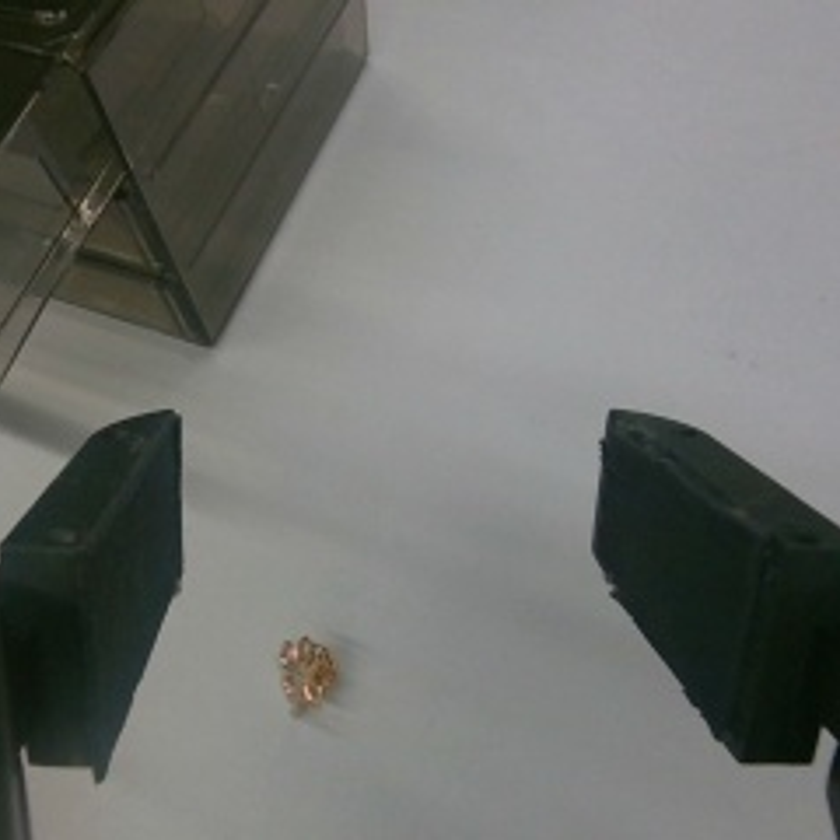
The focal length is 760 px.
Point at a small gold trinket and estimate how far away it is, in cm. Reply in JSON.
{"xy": [309, 673], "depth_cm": 18.3}
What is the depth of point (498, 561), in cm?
19.6
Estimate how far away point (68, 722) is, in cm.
6.9
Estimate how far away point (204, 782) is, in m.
0.182
